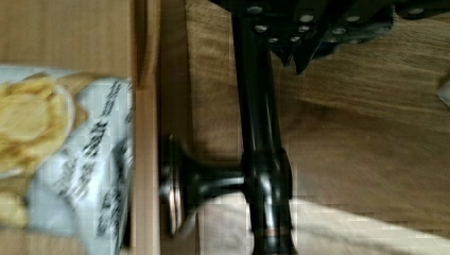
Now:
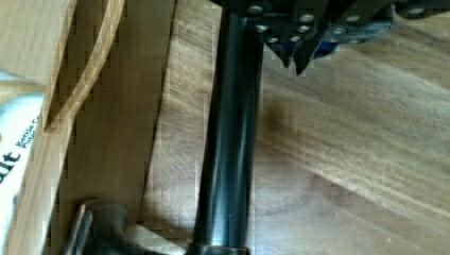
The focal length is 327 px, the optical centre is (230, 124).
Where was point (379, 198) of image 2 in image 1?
[355, 107]
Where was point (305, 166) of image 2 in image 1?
[293, 96]
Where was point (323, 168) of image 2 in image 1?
[307, 95]
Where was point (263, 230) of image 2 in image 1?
hidden
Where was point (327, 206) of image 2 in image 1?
[315, 123]
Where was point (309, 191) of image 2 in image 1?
[300, 115]
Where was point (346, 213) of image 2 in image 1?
[331, 124]
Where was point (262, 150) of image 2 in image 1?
hidden
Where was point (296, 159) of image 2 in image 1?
[285, 93]
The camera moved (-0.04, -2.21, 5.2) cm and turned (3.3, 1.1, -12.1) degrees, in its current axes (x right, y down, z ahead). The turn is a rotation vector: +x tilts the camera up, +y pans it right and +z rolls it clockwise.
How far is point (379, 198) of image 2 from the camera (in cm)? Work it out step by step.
Match in image 1: (355, 107)
Lens distortion: small
Without the rotation = (355, 107) rotated by (-3.3, -1.1, 12.1) degrees = (347, 152)
Shift in y = 152 − 198 = -46 px
Pixels from centre = 152 − 124 = 28 px
Depth = (focal length × move down − pixels from centre × move ahead) / shift = (327 × (-2.21) − 28 × 5.2) / (-46) = (-722.67 − 145.6) / (-46) = -868.27 / (-46) = 18.9 cm
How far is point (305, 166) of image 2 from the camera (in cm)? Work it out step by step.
Match in image 1: (293, 96)
Lens distortion: small
Without the rotation = (293, 96) rotated by (-3.3, -1.1, 12.1) degrees = (289, 128)
Shift in y = 128 − 166 = -38 px
Pixels from centre = 128 − 124 = 4 px
Depth = (focal length × move down − pixels from centre × move ahead) / shift = (327 × (-2.21) − 4 × 5.2) / (-38) = (-722.67 − 20.8) / (-38) = -743.47 / (-38) = 19.6 cm
